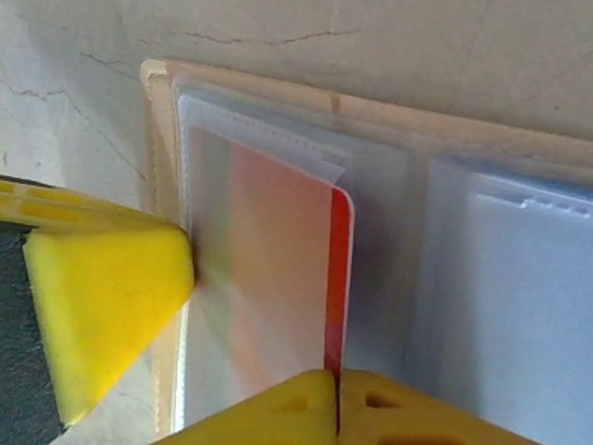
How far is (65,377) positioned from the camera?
10.4 centimetres

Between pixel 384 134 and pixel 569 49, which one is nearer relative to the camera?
pixel 569 49

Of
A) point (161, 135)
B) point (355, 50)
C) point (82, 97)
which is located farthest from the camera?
point (82, 97)

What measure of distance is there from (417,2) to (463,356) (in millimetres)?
54

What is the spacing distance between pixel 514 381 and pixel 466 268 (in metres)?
0.018

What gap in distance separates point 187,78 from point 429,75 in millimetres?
58

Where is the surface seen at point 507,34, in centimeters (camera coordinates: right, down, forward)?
(2.8, -2.5, 7.5)

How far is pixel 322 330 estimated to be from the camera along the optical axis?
0.368ft

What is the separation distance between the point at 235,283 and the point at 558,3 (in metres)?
0.085

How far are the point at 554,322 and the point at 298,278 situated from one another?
0.048m

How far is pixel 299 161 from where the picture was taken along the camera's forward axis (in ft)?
0.352

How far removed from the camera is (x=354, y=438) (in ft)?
0.233

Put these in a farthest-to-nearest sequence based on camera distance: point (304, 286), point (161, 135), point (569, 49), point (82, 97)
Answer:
point (82, 97)
point (161, 135)
point (304, 286)
point (569, 49)

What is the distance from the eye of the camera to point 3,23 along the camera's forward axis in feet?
0.584

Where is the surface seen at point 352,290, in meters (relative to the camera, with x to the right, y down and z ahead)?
(0.010, 0.012, 0.107)

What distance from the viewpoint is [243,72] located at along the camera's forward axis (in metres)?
0.112

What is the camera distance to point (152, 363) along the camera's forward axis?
169mm

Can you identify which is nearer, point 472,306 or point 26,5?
point 472,306

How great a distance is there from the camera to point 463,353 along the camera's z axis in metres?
0.094

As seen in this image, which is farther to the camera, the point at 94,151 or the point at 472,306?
the point at 94,151

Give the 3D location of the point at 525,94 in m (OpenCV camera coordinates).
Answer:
(0.030, -0.017, 0.076)

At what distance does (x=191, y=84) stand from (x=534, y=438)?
0.297 feet

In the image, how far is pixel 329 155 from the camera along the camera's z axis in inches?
4.02
